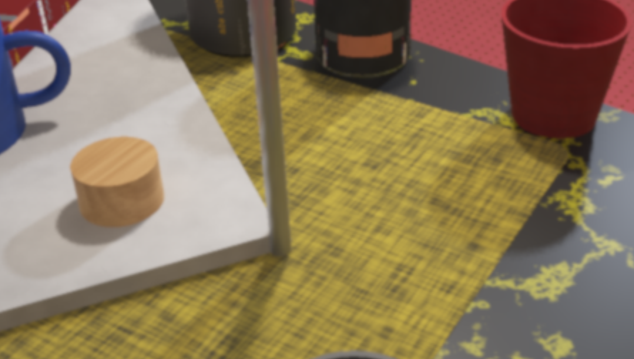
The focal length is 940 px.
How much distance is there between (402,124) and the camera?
65.2cm

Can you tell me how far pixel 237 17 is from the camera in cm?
71.0

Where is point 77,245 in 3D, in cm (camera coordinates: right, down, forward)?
(-13.5, 3.7, 54.3)

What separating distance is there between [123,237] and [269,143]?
0.111 meters

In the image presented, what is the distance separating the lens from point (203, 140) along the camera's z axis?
62.3 cm

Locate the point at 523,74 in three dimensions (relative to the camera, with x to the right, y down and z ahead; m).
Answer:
(0.136, -0.069, 0.609)

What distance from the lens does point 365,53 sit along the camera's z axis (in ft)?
2.259

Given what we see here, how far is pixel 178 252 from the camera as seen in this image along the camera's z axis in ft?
1.751

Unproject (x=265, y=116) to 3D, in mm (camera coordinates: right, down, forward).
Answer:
(-27, -33, 489)

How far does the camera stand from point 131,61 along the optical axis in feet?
2.333

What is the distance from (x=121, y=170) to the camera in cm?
54.8

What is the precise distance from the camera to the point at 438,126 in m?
0.649

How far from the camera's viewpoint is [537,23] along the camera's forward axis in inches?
25.59
